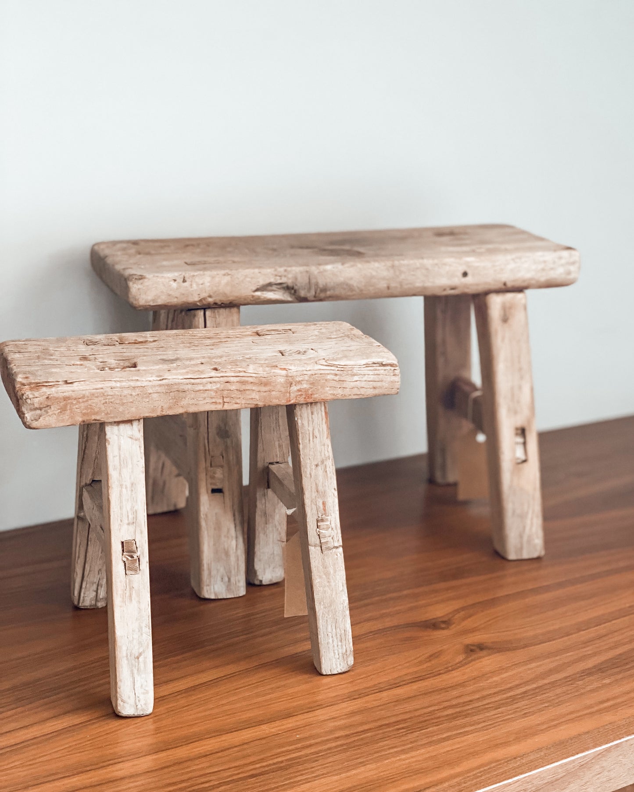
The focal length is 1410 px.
Grasp planning: width of the stool leg at [127, 568]?
~26 millimeters.
What's the end-to-end length of the stool leg at [127, 568]?
~184 millimeters.
What would the weathered wood seat top at [333, 265] measure tip to tip?
~366 millimeters.
Which of the weathered wood seat top at [333, 265] and the stool leg at [127, 568] is the camera farther from?
The weathered wood seat top.
Please report the distance between the lens and the wooden stool at [360, 276].
~1056 millimeters.
Not the length, the width: how wide is the wooden stool at [360, 276]?
~344 millimeters.
